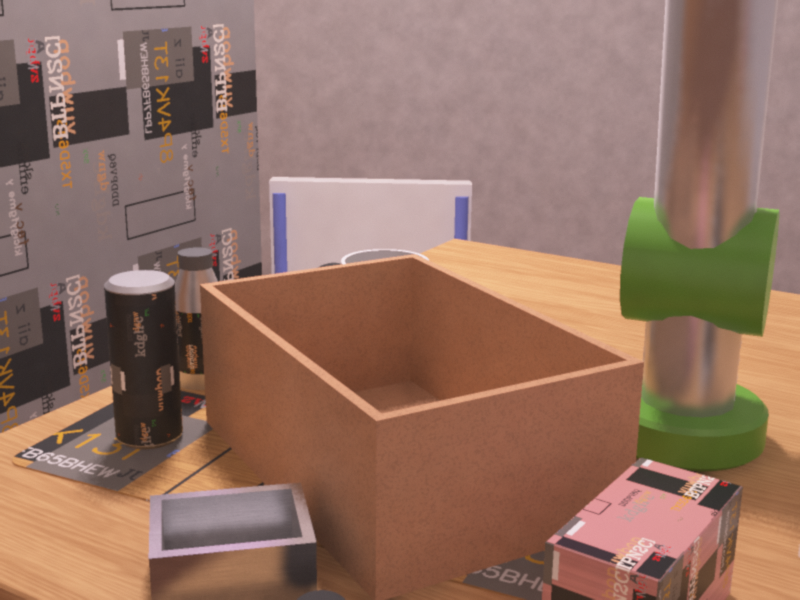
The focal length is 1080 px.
Range to the can at [144, 358] in cm? -> 82.4
Which has the lower depth value, the tray at [232, 563] or point [25, 184]? -> tray at [232, 563]
At what distance from the camera does point [284, 582] appear in cm? -> 64.4
Is the box at [648, 539] in excess of 30 cm from the lens? -> Yes
Please determine whether point [224, 151] is closer to the camera than point [243, 404]. -> No
How far off is point [93, 552] from whoever took this picture in cm? -> 70.8
Tell me how far it is between the tray at [232, 563] and the box at [648, 539]. [cm] -> 23.9
Find the depth of point [139, 323]. [cm] -> 81.5
